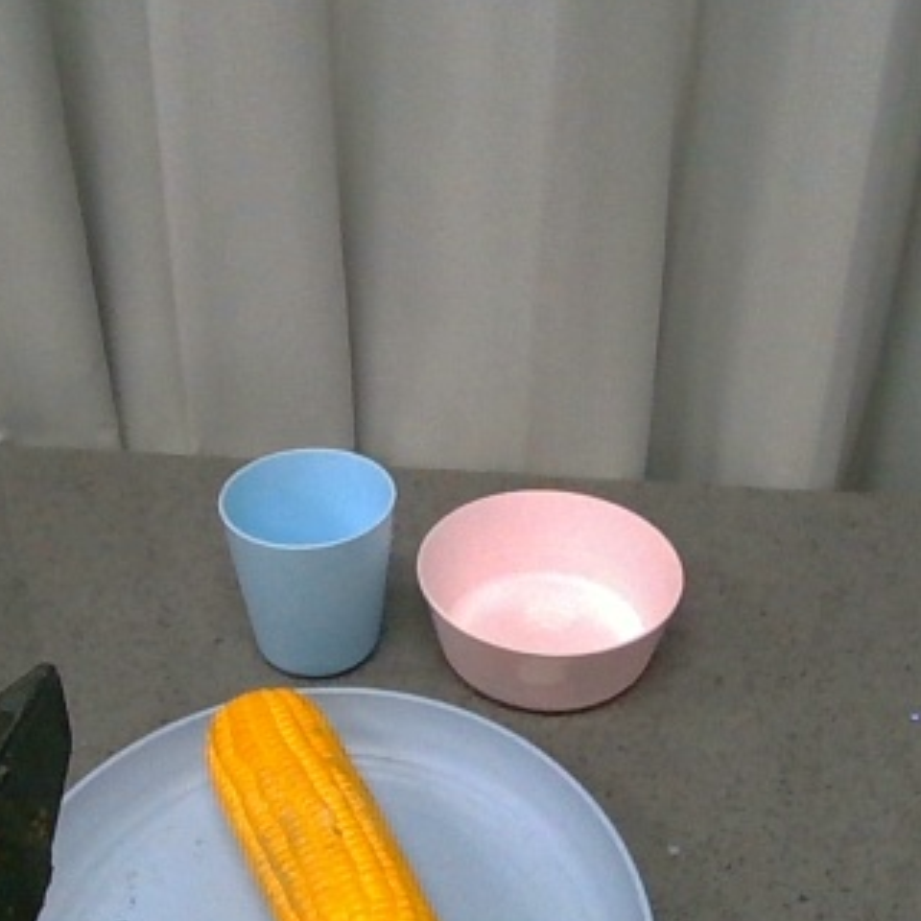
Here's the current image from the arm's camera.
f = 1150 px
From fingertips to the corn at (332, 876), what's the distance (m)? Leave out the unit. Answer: 0.299
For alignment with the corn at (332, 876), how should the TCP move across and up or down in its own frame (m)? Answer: 0.038 to the left; 0.240 down
